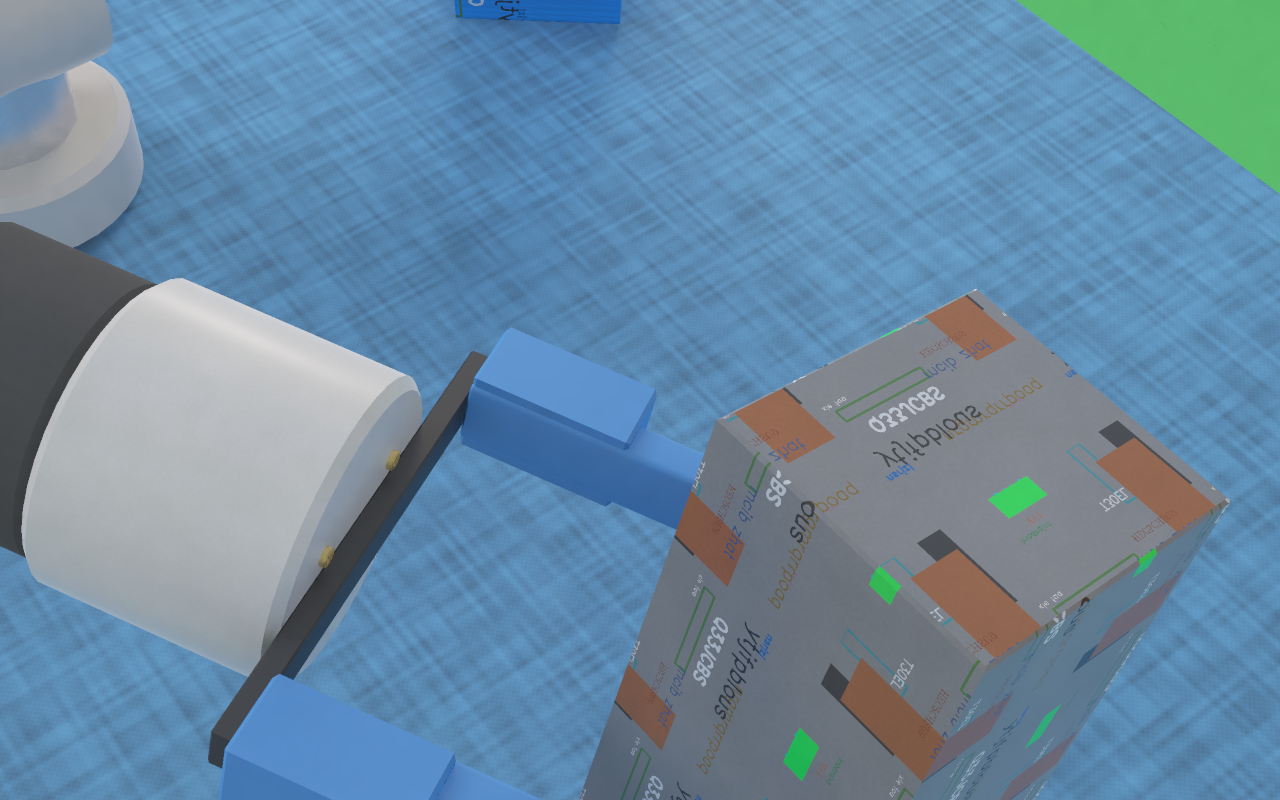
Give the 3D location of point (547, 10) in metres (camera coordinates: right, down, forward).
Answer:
(-0.041, -0.173, 0.854)

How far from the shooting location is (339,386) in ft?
1.378

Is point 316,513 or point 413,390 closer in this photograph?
point 316,513

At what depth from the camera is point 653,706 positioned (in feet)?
1.333

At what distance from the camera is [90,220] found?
762mm

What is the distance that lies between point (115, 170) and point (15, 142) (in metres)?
0.040

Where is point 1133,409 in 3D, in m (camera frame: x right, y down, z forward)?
(0.185, 0.004, 0.720)

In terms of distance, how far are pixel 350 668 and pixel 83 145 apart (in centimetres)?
25.2

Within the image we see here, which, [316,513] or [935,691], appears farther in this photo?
[316,513]

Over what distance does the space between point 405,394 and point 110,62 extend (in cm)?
46.8

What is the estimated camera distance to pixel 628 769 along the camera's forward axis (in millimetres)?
423

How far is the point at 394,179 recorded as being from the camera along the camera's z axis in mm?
795

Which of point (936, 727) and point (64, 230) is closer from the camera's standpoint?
point (936, 727)

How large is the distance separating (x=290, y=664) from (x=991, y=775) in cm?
14.8

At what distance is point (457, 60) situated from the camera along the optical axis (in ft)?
2.766

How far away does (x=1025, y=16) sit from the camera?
86.4 cm

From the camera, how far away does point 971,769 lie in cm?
37.2

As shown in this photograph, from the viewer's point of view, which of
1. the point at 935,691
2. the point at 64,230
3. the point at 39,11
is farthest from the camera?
the point at 64,230

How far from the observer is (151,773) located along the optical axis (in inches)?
24.43

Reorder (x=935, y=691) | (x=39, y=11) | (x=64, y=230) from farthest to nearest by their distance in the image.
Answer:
(x=64, y=230)
(x=39, y=11)
(x=935, y=691)

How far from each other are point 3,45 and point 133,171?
92 mm

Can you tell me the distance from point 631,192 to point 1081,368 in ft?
0.644

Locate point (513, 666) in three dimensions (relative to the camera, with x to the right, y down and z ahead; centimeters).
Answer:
(-4.3, 9.0, 64.7)
